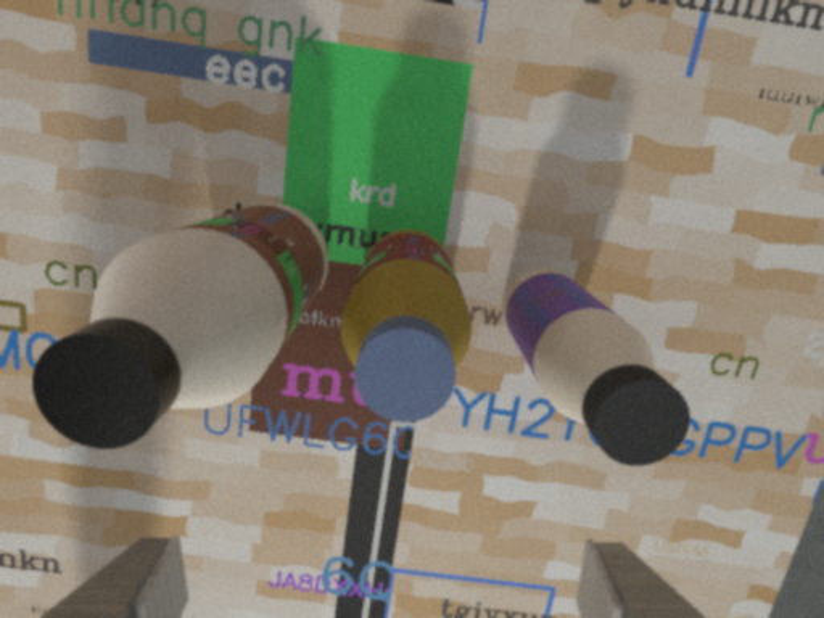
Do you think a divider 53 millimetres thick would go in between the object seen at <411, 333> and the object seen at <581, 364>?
No
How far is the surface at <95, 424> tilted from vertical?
Around 90 degrees
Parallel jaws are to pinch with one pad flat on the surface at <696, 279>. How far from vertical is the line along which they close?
Around 0 degrees
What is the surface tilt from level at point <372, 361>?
Around 0 degrees
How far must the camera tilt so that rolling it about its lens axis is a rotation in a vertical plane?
Around 74 degrees
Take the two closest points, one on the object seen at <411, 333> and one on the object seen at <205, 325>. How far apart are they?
Around 19 millimetres
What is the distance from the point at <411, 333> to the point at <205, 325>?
Around 59 millimetres
